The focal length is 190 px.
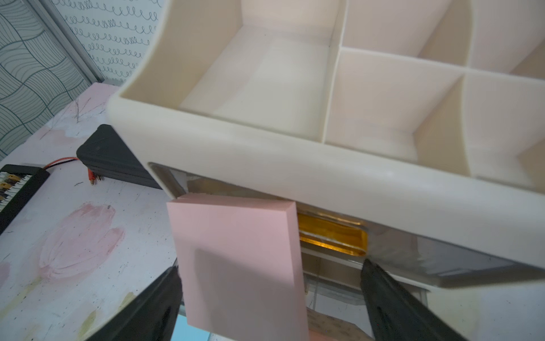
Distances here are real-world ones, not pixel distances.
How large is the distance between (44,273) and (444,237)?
44.1 cm

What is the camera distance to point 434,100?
0.284 feet

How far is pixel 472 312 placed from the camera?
257 mm

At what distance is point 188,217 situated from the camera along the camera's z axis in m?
0.104

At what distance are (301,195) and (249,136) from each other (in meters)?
0.033

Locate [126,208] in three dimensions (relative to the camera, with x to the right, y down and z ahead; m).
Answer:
(-0.239, 0.065, 0.320)

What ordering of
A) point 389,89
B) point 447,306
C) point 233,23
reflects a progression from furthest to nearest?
point 447,306, point 233,23, point 389,89

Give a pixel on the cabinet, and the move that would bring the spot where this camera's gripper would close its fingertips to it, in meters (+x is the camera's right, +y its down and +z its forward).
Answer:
(294,165), offset (0.009, -0.051, -0.026)

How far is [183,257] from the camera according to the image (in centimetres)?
11.2

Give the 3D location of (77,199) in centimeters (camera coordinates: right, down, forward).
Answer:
(-32.8, 5.2, 32.5)

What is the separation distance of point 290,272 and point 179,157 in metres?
0.069

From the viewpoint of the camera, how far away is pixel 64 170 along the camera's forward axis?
0.356 metres

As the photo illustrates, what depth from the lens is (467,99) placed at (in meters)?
0.083

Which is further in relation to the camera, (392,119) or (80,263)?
(80,263)

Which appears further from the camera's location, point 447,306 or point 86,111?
point 86,111

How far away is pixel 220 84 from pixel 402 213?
0.366ft

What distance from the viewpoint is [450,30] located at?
3.70 inches

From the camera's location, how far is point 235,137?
0.070 meters
